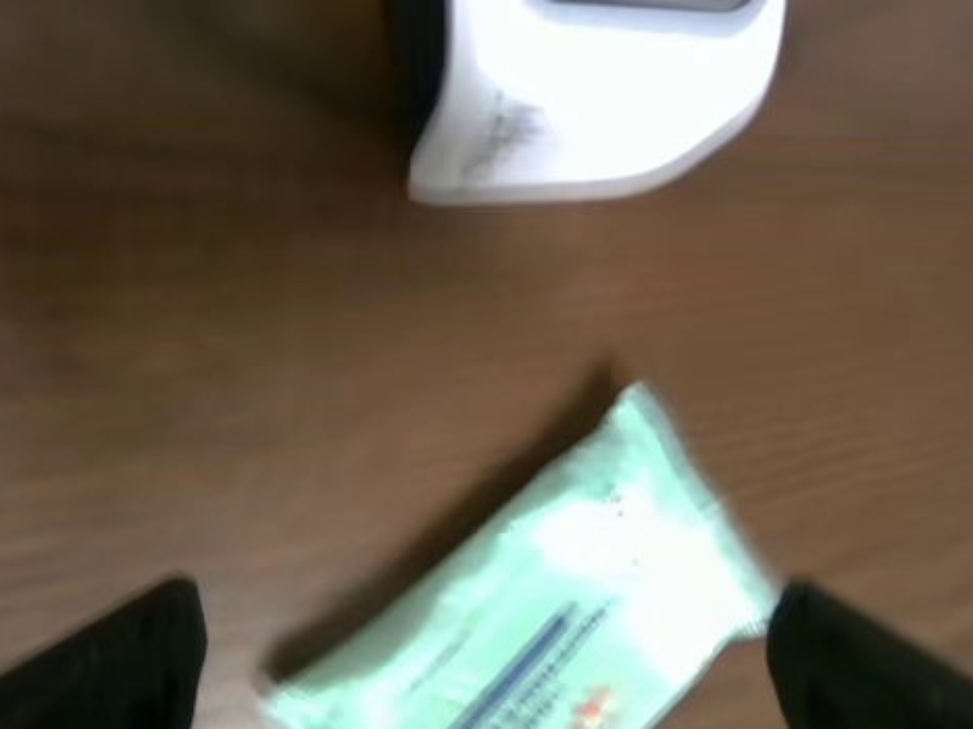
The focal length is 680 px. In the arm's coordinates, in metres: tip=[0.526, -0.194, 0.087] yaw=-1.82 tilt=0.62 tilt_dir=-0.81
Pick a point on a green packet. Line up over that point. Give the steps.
Green packet: pixel (567, 623)
Going straight down, the gripper lands at: (357, 521)
Gap right in the picture ≈ 0.052 m
Gap up in the picture ≈ -0.027 m
Picture right, in the arm's axes = (cos(yaw), sin(yaw)) = (cos(-1.82), sin(-1.82)) = (-0.247, -0.969)
Picture up, in the arm's axes = (-sin(yaw), cos(yaw)) = (0.969, -0.247)
Move = gap right * picture right + gap up * picture up = 0.052 * (-0.247, -0.969) + (-0.027) * (0.969, -0.247) = (-0.039, -0.044) m
Target = tip + move = (0.526, -0.194) + (-0.039, -0.044) = (0.487, -0.238) m
Distance to move = sqrt((-0.039)^2 + (-0.044)^2) = 0.059 m
Lined up before the move (within 0.02 m)? 0.059 >= 0.02, so no
